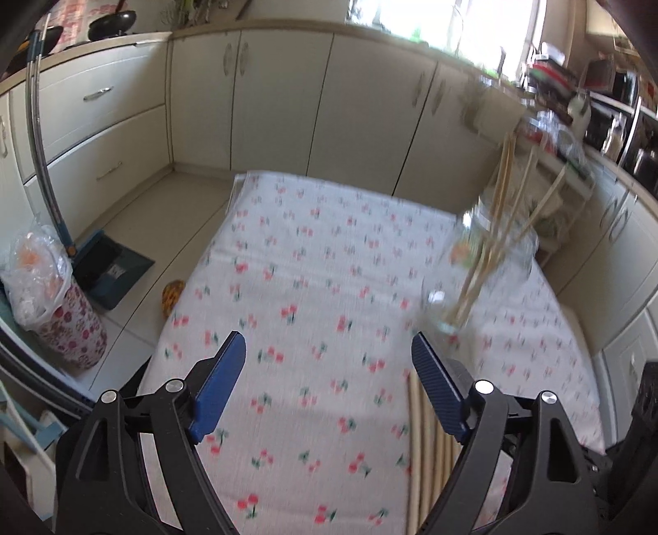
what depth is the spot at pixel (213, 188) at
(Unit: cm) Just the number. 106.1
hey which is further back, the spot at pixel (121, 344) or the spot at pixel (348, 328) spot at pixel (121, 344)
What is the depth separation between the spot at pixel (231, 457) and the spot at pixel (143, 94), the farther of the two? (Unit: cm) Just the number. 54.8
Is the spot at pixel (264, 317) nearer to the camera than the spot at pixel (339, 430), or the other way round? spot at pixel (339, 430)
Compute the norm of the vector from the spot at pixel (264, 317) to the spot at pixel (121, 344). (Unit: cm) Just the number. 62.4
